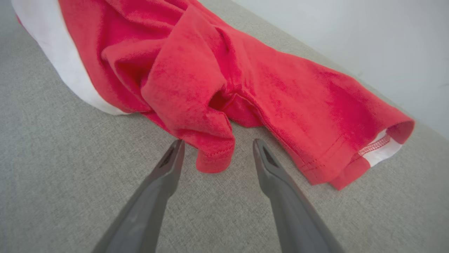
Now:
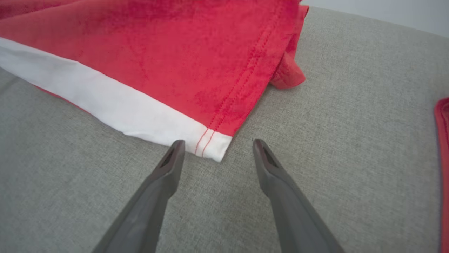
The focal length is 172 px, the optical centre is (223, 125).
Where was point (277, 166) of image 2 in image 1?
on the gripper
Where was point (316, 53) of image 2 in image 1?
[410, 201]
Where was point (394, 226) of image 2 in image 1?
out of view
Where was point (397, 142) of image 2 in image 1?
out of view
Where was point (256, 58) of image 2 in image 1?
moved
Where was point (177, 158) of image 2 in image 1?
on the gripper
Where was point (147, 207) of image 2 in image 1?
on the gripper
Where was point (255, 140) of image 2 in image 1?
on the gripper
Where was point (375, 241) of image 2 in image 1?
out of view
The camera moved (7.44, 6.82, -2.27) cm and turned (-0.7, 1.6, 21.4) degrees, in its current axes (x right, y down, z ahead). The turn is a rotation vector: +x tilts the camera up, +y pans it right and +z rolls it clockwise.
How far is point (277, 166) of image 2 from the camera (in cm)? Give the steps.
In image 1: it moves with the camera, so can't triangulate
Depth ~ 8.4 cm
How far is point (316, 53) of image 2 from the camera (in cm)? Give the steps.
In image 1: (410, 201)
Lens distortion: too large to triangulate
Depth ~ 16.0 cm
